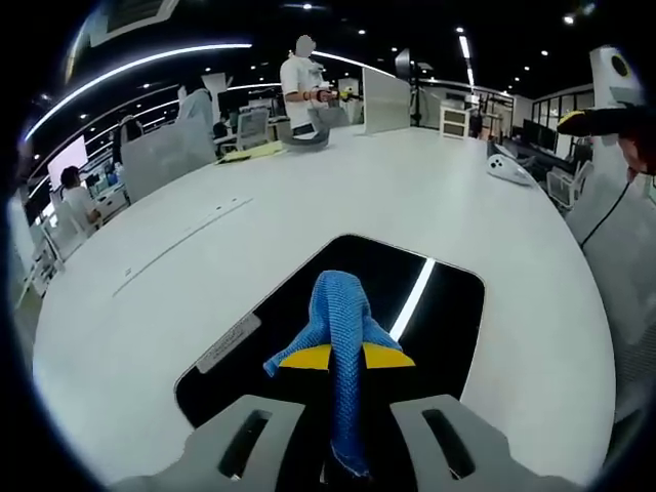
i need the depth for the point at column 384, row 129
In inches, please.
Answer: 43.2 in
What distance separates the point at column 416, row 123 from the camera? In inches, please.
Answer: 67.6 in
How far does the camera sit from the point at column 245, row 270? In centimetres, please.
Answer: 20.4 cm
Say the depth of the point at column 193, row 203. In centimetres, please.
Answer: 38.1 cm
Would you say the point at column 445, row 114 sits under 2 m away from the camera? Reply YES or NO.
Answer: YES
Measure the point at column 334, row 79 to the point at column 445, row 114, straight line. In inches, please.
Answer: 238.1 in
